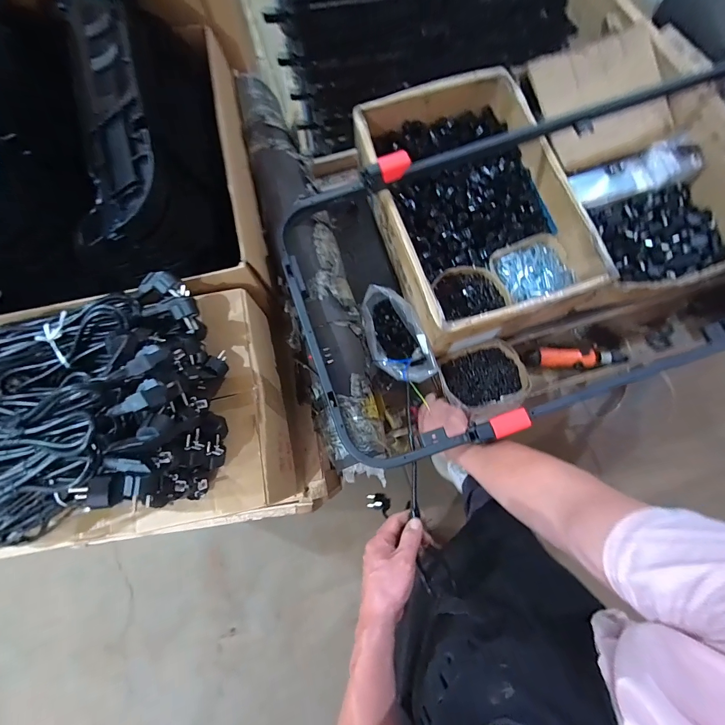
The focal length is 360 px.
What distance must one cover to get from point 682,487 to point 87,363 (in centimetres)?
166.9

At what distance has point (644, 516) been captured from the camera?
319 mm

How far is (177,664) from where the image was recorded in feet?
4.307

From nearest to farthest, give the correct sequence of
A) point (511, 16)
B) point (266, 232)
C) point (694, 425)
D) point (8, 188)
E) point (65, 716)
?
point (8, 188)
point (266, 232)
point (694, 425)
point (65, 716)
point (511, 16)

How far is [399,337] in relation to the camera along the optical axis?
804 millimetres

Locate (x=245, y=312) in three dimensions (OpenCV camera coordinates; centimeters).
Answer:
(-18.7, -8.0, 58.0)

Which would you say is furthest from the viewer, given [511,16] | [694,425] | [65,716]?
[511,16]

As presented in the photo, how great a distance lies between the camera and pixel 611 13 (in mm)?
890

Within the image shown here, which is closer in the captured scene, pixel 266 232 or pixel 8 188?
pixel 8 188

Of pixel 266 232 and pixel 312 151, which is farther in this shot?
pixel 312 151

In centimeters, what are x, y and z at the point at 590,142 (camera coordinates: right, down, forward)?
(50.7, -48.9, 80.8)

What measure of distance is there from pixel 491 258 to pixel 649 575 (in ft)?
2.103

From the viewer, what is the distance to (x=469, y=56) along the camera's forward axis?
6.005 ft

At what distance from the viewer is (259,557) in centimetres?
138.8

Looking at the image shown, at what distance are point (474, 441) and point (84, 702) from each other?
1727mm

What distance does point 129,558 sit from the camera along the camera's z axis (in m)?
1.352

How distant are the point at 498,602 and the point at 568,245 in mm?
679

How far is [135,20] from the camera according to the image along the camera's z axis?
0.574 meters

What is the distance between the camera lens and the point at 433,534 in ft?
4.099

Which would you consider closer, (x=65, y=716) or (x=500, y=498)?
(x=500, y=498)

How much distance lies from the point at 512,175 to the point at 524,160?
0.040 metres

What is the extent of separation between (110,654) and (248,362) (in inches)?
57.95

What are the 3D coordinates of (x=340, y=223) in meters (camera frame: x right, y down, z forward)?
(-0.055, -0.353, 0.926)
